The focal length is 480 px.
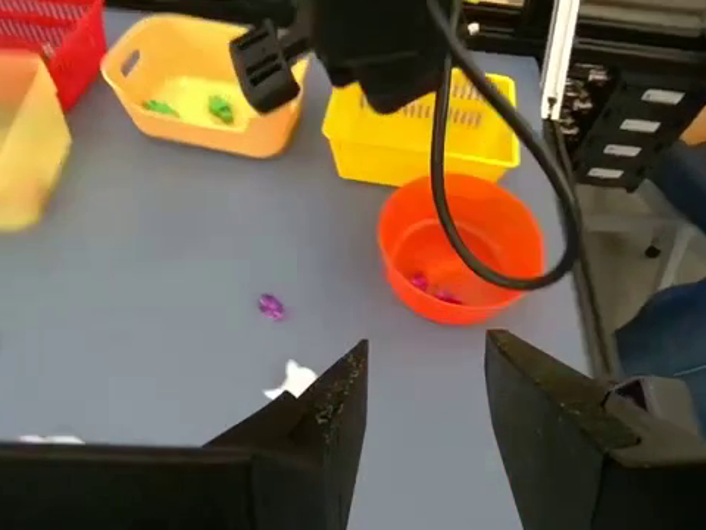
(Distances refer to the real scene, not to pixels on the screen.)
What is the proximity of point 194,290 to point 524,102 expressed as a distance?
371mm

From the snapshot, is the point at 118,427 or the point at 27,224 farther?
the point at 27,224

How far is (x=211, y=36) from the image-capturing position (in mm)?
432

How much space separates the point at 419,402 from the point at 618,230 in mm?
1247

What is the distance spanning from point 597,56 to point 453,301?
14.97 inches

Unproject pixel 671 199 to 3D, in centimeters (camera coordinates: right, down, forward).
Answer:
(67.8, -14.0, 98.0)

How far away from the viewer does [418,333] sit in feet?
1.103

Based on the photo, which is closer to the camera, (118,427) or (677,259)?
(118,427)

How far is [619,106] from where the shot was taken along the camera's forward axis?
561 mm

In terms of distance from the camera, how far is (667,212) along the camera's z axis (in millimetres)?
1244

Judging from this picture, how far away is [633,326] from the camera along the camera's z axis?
1.992ft

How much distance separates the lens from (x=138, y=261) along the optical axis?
0.356m

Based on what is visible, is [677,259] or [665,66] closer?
[665,66]

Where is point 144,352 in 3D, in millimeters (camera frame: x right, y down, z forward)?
(-137, 58, 318)

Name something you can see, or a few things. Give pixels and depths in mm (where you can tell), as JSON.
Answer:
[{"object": "pale orange tray", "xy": [202, 102], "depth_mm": 449}, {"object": "round orange bowl", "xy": [462, 265]}]

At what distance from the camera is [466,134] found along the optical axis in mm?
451

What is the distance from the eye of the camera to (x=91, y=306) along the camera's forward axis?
1.095ft

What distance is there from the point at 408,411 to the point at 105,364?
198 mm
